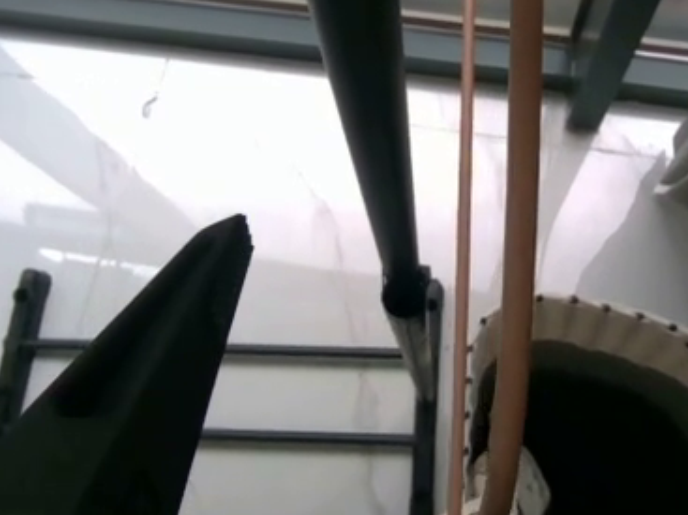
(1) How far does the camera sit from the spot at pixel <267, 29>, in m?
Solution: about 1.23 m
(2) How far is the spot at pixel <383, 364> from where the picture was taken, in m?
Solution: about 1.08 m
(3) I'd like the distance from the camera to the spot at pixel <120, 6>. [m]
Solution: about 1.29 m
